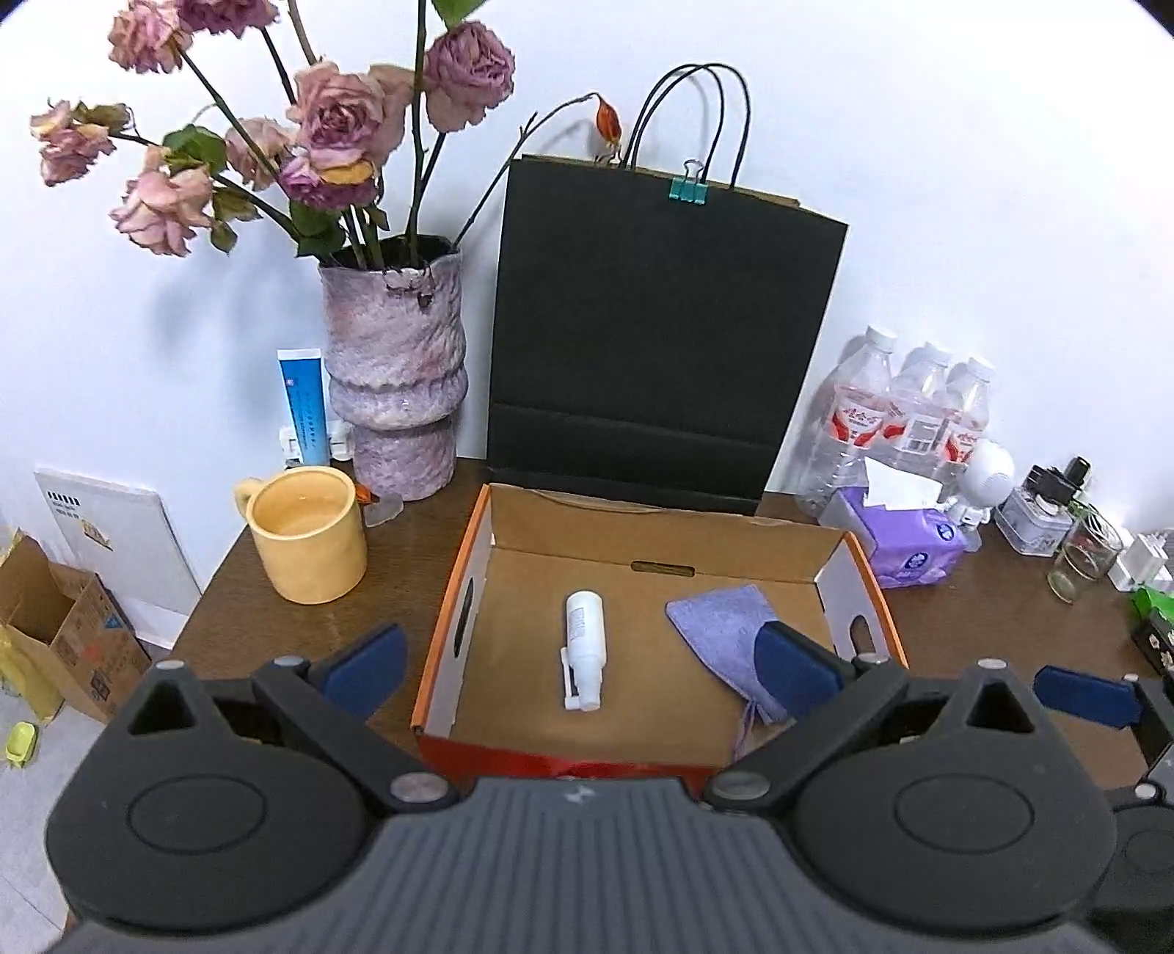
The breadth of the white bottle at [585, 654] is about 3.4 cm.
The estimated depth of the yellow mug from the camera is 37.5 cm.
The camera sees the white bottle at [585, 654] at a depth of 38.9 cm.
